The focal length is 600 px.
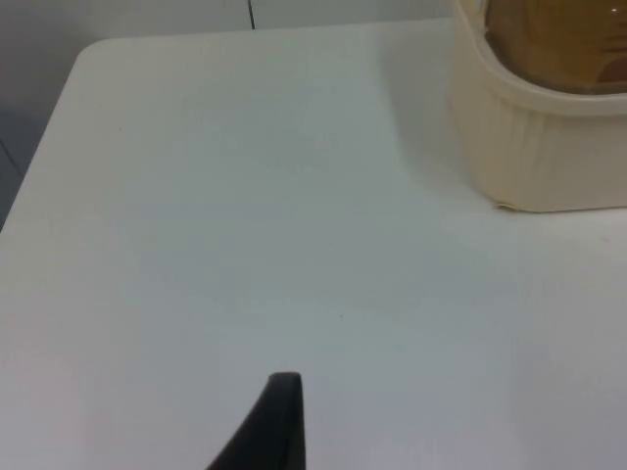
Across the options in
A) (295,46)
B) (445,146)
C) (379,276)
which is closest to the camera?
(379,276)

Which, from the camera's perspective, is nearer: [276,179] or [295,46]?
[276,179]

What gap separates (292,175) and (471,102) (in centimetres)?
17.4

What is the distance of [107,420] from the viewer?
0.415 metres

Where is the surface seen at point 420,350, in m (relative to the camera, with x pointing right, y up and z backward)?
(0.075, -0.076, -0.438)

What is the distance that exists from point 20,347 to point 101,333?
0.198 ft

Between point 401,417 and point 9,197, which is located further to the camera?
point 9,197

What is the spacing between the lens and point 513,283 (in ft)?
1.551

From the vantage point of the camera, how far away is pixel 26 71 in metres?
0.799

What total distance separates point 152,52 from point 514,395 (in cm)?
57.2

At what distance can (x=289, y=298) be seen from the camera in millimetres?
475

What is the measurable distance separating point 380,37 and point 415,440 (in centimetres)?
50.1

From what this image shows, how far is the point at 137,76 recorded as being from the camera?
699 mm

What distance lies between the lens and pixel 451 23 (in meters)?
0.735

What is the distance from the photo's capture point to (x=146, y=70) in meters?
0.707

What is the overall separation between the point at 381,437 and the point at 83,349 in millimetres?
230

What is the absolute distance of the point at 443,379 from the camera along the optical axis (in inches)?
16.59

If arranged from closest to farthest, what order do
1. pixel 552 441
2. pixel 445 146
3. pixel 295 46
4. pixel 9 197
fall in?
pixel 552 441
pixel 445 146
pixel 295 46
pixel 9 197

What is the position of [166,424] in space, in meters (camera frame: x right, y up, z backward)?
(-0.103, -0.121, -0.410)

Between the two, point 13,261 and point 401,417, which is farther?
point 13,261

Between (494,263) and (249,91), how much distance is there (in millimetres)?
339

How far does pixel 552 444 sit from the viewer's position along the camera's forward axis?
0.387 metres

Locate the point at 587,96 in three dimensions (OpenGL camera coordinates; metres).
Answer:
(0.190, 0.105, -0.426)
